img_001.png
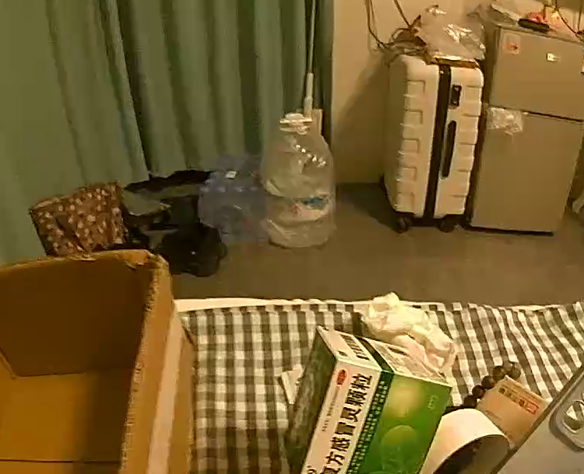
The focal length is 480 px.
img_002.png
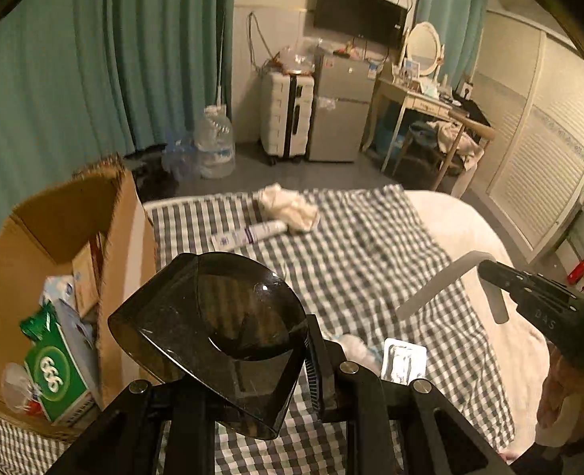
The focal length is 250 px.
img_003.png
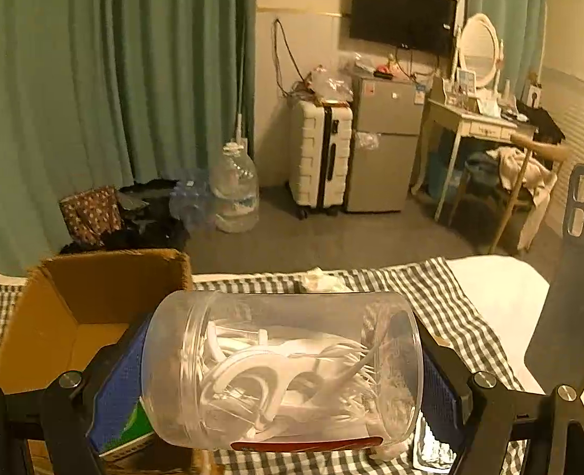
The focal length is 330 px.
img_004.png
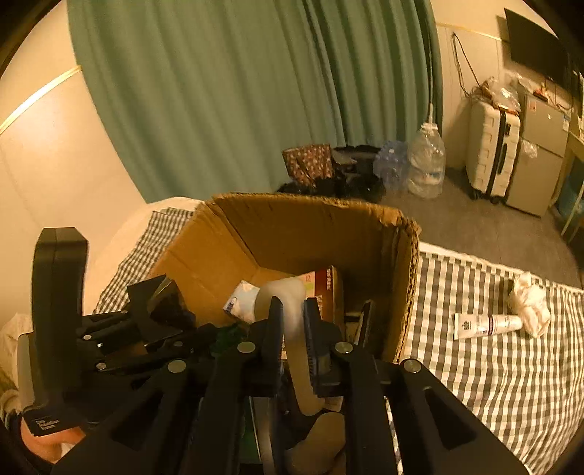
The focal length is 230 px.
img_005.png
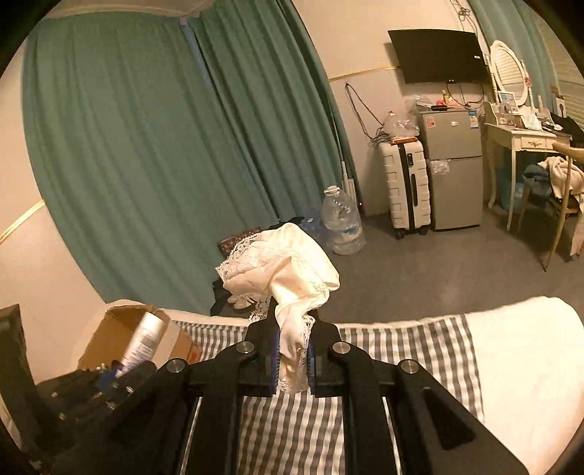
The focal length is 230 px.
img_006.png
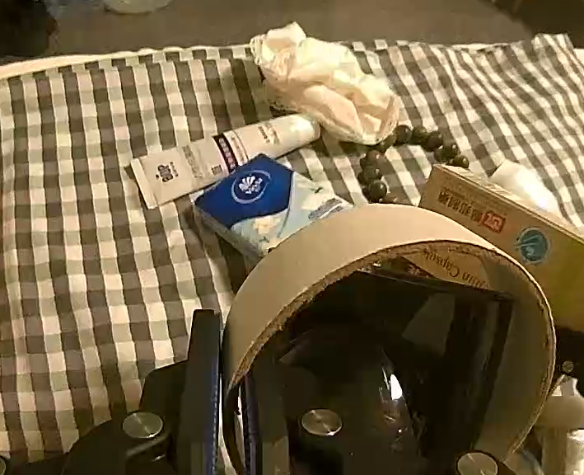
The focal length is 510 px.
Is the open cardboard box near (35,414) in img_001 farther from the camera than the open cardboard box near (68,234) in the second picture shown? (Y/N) Y
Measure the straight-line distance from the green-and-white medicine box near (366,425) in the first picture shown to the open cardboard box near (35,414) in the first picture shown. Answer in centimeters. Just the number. 33
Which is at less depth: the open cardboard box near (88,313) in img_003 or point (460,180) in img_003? open cardboard box near (88,313) in img_003
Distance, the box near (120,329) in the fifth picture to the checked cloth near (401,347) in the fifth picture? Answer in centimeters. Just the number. 60
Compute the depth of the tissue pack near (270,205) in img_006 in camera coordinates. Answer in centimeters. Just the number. 24
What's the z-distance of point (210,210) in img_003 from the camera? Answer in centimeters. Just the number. 155
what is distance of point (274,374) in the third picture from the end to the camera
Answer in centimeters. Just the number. 7
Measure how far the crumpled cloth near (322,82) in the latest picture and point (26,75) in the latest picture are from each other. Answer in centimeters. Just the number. 19
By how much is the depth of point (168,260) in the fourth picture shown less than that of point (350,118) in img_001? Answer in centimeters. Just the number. 161
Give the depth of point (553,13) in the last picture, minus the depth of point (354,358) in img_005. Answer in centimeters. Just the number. 146
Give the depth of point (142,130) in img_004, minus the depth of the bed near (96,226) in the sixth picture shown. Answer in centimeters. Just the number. 31
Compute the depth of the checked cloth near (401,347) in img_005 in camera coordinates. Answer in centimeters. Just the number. 27
